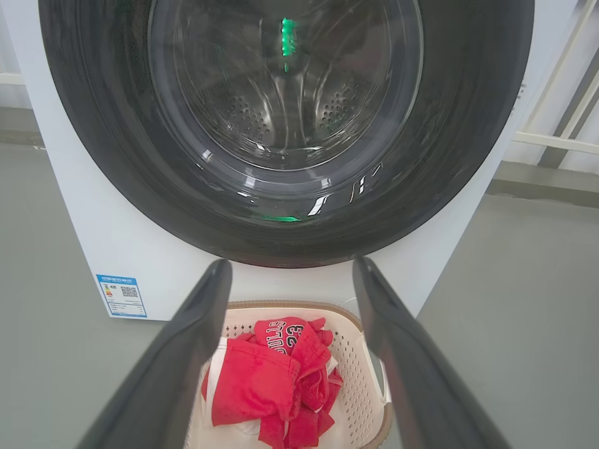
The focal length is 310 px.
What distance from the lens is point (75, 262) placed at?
23.17 inches

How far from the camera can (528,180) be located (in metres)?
1.31

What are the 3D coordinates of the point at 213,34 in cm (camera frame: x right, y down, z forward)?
(-9.5, -21.2, 33.9)

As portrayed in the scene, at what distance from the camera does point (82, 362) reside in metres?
0.45

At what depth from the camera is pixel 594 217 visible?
1.28 meters

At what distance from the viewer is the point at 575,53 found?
115.8 cm

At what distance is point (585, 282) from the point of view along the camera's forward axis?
92.1 cm

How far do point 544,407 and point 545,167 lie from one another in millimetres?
1218

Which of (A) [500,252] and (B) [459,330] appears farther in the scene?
(A) [500,252]

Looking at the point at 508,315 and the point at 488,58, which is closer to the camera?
the point at 488,58

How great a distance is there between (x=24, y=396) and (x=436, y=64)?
0.69m

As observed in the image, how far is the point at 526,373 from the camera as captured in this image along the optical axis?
0.60 m

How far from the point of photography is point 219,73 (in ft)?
1.19

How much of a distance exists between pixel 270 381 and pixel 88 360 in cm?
29.5

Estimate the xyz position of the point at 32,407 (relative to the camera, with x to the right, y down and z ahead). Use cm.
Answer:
(-37.1, 25.4, 38.1)

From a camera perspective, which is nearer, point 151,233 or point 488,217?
point 151,233

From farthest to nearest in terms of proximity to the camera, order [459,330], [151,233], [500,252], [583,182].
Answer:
[583,182], [500,252], [459,330], [151,233]

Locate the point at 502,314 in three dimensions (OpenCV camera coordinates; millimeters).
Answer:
(498, 221, 730)

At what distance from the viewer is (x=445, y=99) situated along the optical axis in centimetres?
34.6

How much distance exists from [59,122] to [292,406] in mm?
461

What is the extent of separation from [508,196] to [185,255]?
4.462ft

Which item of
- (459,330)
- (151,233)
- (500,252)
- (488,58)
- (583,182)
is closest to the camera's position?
(488,58)

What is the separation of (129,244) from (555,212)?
156.3cm
